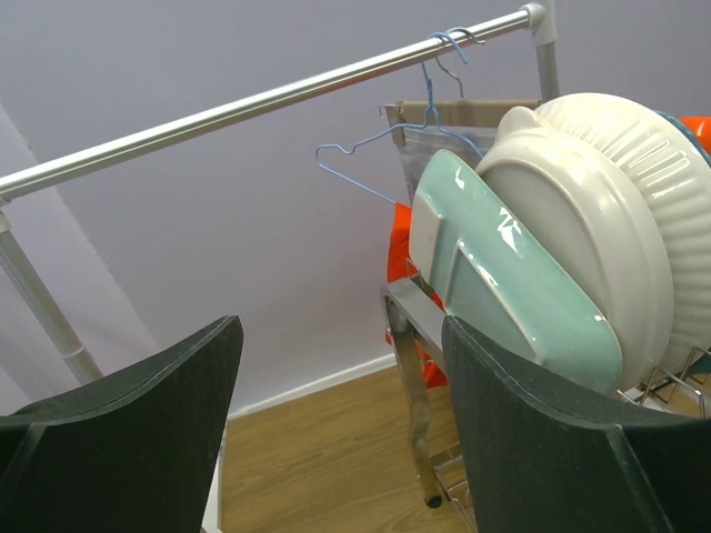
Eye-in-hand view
the spot at pixel <222, 421> camera range (inches):
5.1
the spot at pixel <678, 218> or the spot at pixel <443, 502> in front:
spot at pixel <678, 218>
additional distance the spot at pixel <254, 182> beyond the spot at pixel <403, 328> (inches):
12.2
lens-to-spot at pixel <441, 305> distance (inches):
14.7
the spot at pixel <281, 214> camera range (inches):
28.5
spatial distance the spot at pixel <222, 421> to the spot at pixel <441, 305> (inches):
10.6
dist the spot at pixel <443, 502> to the spot at pixel <403, 328> (inches):
14.3
